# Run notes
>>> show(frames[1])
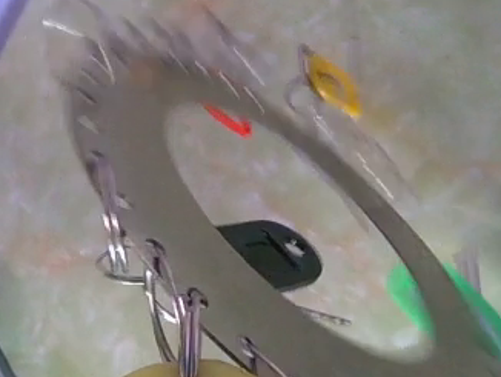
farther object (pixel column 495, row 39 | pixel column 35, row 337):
pixel column 35, row 337
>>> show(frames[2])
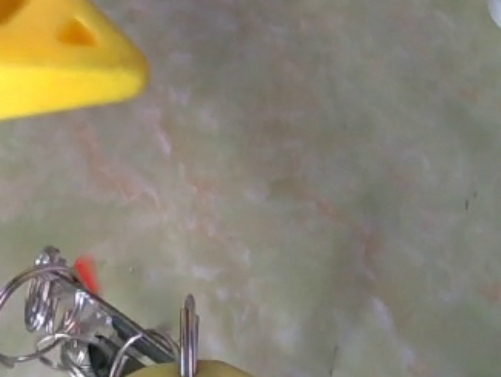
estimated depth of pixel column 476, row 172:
36 cm
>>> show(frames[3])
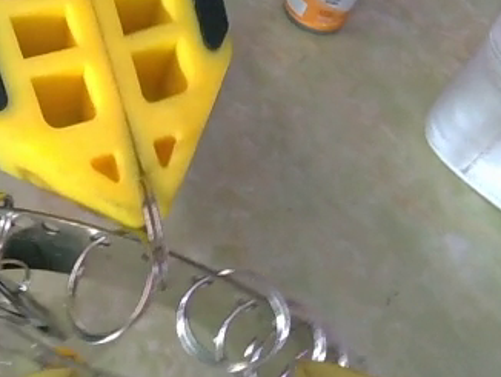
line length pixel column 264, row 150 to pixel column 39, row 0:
31 cm
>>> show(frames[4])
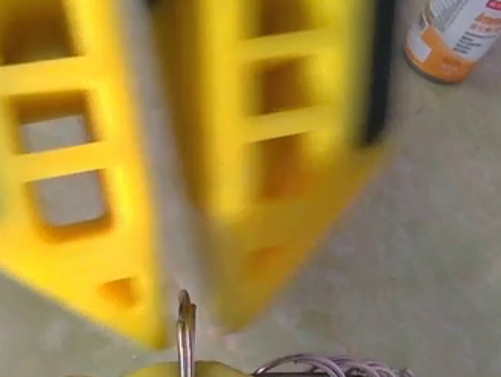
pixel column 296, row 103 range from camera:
9 cm
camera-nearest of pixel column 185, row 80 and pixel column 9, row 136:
pixel column 9, row 136
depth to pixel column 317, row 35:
8 cm
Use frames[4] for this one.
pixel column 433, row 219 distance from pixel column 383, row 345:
9 cm
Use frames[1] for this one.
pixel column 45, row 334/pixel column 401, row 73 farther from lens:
pixel column 45, row 334
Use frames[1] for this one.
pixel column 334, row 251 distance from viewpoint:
28 cm
